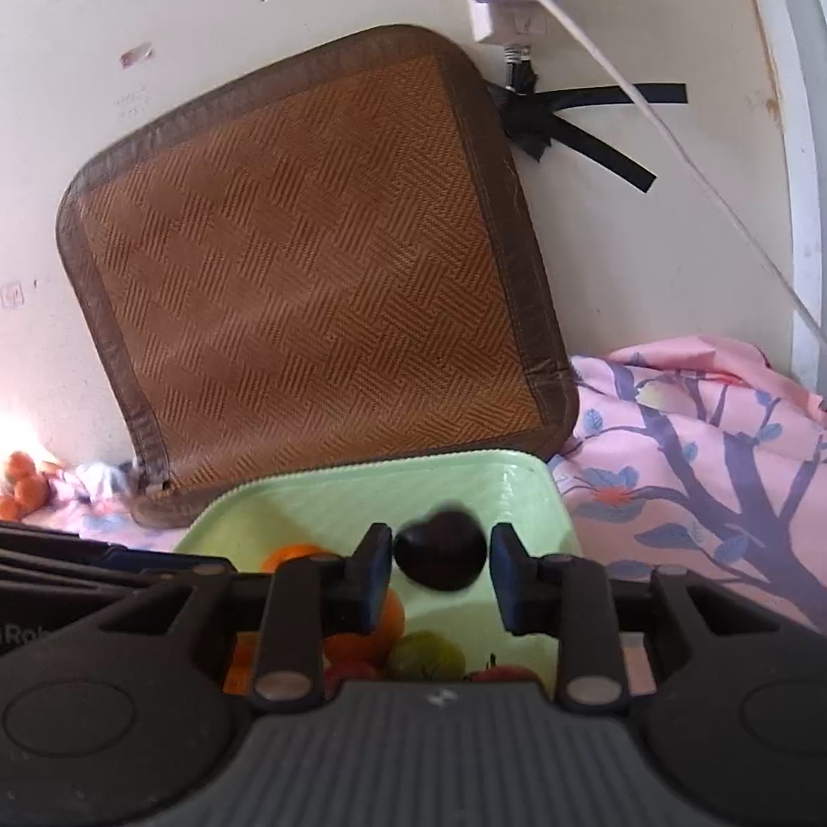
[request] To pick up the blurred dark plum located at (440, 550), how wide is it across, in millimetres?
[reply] roughly 24 millimetres
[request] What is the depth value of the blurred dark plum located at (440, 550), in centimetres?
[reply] It's about 13.3 centimetres away.
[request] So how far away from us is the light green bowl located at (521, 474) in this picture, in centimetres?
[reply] Close to 23.9 centimetres.
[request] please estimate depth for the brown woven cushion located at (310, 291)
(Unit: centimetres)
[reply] It's 38.3 centimetres away.
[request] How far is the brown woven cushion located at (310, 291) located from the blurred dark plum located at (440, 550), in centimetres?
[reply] 29.7 centimetres or so.
